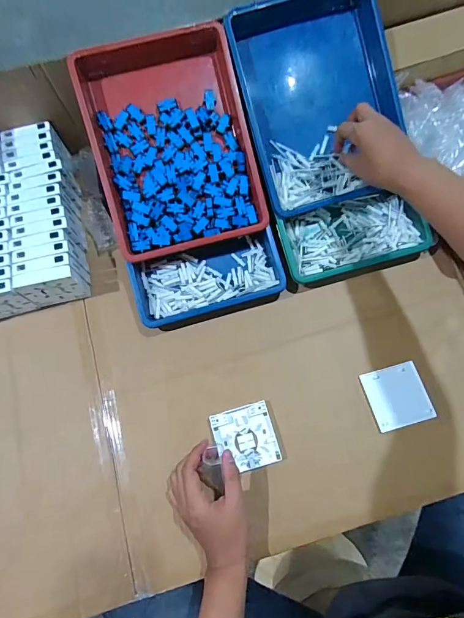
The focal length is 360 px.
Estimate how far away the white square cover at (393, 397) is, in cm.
54.3
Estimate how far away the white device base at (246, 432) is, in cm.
53.2
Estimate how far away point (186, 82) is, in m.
0.536
